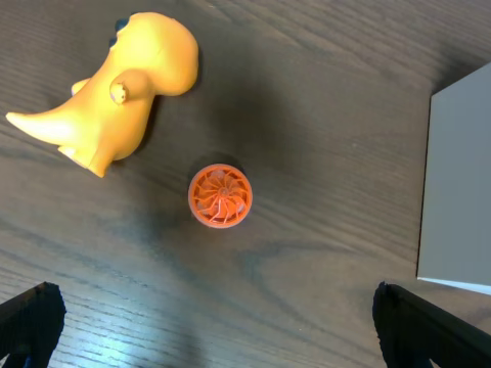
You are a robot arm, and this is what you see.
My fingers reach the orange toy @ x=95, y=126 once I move 0.082 m left, 0.008 m up and 0.150 m forward.
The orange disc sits 0.167 m from the gripper's fingertips.
